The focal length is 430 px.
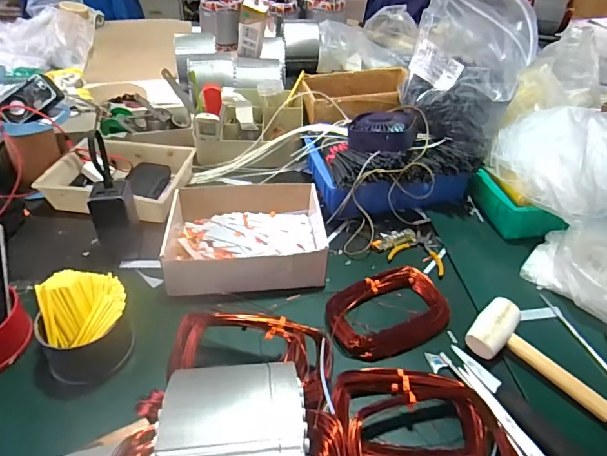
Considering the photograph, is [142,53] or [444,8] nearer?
[444,8]

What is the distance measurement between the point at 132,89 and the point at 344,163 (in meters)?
0.777

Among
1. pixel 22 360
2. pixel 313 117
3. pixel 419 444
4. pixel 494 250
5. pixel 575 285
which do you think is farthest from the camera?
pixel 313 117

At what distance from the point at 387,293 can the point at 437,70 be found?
436mm

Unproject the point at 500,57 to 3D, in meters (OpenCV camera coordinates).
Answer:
(0.379, -0.328, 0.773)

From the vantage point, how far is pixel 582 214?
2.181 feet

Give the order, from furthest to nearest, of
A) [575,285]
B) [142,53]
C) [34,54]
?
[142,53], [34,54], [575,285]

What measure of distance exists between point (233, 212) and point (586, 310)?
58.3 cm

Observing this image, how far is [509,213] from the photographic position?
0.764 m

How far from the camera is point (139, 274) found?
70.3cm

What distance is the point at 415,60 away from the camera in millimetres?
789

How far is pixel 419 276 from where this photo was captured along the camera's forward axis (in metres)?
0.675

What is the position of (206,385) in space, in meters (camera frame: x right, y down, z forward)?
(-0.075, 0.119, 0.356)

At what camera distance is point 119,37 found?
151.0 cm

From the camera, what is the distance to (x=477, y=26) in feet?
2.548

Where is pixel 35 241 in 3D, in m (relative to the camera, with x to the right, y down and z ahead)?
(-0.464, 0.016, 0.760)

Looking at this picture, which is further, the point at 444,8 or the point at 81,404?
the point at 444,8

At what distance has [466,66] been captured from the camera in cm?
79.5

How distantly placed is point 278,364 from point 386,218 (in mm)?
484

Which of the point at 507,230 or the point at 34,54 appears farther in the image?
the point at 34,54

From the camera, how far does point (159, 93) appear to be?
4.027ft

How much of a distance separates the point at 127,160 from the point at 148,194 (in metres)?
0.103

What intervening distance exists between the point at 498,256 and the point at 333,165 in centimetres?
33.1
